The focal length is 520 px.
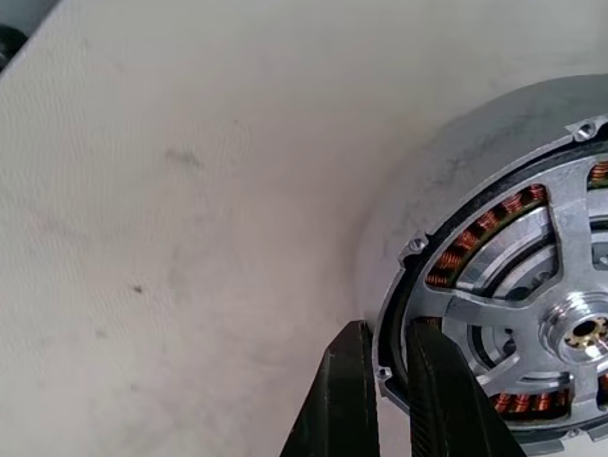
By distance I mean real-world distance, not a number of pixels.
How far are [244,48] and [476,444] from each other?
0.298 feet

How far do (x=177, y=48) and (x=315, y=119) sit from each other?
0.033 metres

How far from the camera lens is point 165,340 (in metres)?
0.133

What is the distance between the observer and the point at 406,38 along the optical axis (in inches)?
4.85

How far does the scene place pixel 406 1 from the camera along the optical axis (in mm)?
121

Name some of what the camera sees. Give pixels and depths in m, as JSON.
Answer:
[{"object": "grey spoked rotor", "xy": [582, 329], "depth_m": 0.097}]

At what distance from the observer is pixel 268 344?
141 millimetres

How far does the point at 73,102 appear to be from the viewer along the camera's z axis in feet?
0.370

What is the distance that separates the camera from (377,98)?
0.126 m

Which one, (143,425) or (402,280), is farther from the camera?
(143,425)

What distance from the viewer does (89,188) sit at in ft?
0.389

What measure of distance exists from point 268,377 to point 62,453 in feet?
0.185

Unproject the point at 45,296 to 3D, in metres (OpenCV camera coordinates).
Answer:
(-0.059, 0.016, 0.123)

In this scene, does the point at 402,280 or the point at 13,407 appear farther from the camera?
the point at 13,407

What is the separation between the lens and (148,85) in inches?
4.52

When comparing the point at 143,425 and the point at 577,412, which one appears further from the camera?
the point at 143,425

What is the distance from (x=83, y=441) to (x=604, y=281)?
129 mm

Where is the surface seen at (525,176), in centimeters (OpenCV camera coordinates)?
(3.5, -0.8, 8.2)
